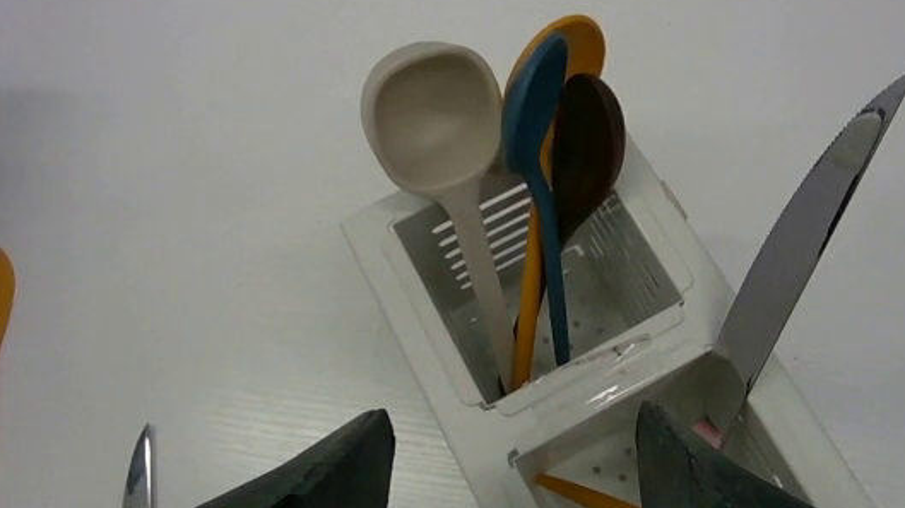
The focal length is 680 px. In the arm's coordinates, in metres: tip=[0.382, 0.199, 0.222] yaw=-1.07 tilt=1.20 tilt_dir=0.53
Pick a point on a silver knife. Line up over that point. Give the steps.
Silver knife: pixel (810, 247)
Spot straight below the gripper: (555, 492)
Gap right in the image ≈ 0.076 m
Gap up in the image ≈ 0.049 m
Image right, in the arm's axes = (cos(yaw), sin(yaw)) = (cos(-1.07), sin(-1.07)) = (0.480, -0.877)
Image up, in the arm's axes = (-sin(yaw), cos(yaw)) = (0.877, 0.480)
Move = gap right · image right + gap up · image up = 0.076 · (0.480, -0.877) + 0.049 · (0.877, 0.480) = (0.079, -0.043) m
New position = tip + move = (0.382, 0.199) + (0.079, -0.043) = (0.461, 0.156) m
Distance to move = √(0.079² + (-0.043)²) = 0.090 m
Lined up before the move (within 0.02 m)? 0.090 ≥ 0.02, so no
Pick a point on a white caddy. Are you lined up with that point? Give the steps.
White caddy: pixel (645, 271)
Spot straight below the gripper: (555, 492)
Gap right in the image ≈ 0.038 m
Gap up in the image ≈ 0.072 m
Image right, in the arm's axes = (cos(yaw), sin(yaw)) = (cos(-1.07), sin(-1.07)) = (0.480, -0.877)
Image up, in the arm's axes = (-sin(yaw), cos(yaw)) = (0.877, 0.480)
Move = gap right · image right + gap up · image up = 0.038 · (0.480, -0.877) + 0.072 · (0.877, 0.480) = (0.081, 0.001) m
New position = tip + move = (0.382, 0.199) + (0.081, 0.001) = (0.463, 0.200) m
Distance to move = √(0.081² + 0.001²) = 0.081 m
Lined up (within 0.02 m)? 0.081 ≥ 0.02, so no
